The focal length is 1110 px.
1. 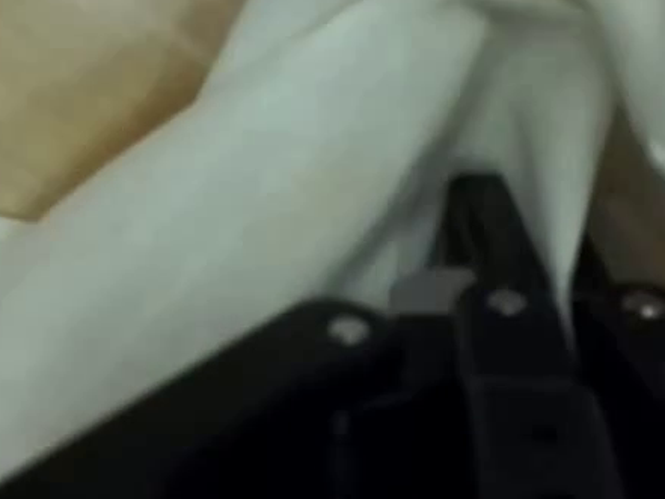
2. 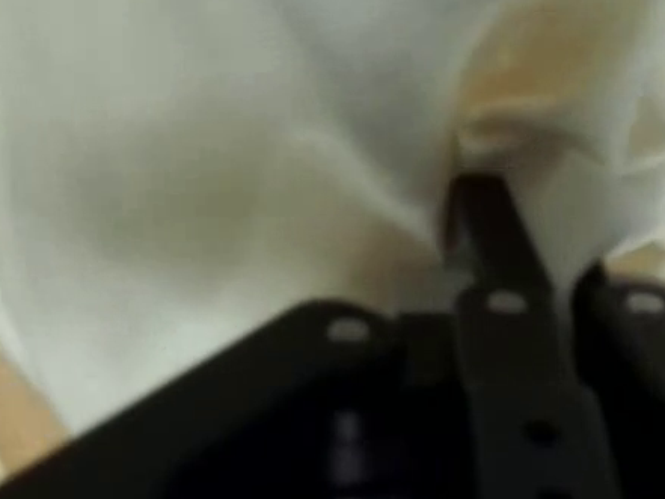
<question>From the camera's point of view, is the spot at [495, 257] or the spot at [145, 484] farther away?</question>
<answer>spot at [495, 257]</answer>
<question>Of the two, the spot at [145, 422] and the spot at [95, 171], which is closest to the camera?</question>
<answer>spot at [145, 422]</answer>
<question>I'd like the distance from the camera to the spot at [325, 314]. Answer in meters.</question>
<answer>0.121</answer>
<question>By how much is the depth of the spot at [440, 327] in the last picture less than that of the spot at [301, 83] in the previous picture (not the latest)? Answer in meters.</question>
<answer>0.023</answer>
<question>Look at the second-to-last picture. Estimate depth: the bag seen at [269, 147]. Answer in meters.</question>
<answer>0.159</answer>
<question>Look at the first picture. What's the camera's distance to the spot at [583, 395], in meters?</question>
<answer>0.104</answer>
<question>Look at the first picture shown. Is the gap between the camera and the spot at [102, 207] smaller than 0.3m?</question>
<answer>Yes.</answer>
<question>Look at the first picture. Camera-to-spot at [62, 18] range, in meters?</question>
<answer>0.161</answer>
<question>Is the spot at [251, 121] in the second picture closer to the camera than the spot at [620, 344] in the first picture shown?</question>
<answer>No.</answer>
